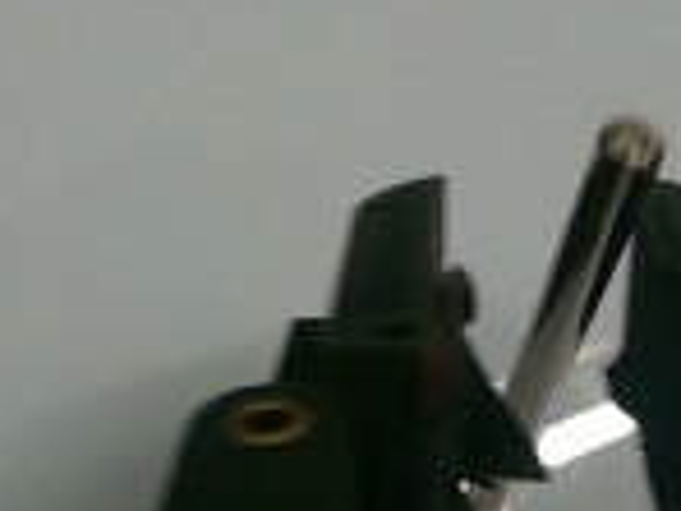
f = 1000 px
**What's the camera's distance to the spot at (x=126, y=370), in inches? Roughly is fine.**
It's roughly 6 in from the lens.

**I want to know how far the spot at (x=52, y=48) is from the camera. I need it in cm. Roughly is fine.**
Depth: 19 cm.

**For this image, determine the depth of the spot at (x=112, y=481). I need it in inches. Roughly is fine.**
About 5 in.

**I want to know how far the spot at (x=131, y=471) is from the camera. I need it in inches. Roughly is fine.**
5 in.

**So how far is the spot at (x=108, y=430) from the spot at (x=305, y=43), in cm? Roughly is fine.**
My estimate is 9 cm.

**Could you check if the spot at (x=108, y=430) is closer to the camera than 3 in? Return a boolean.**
False

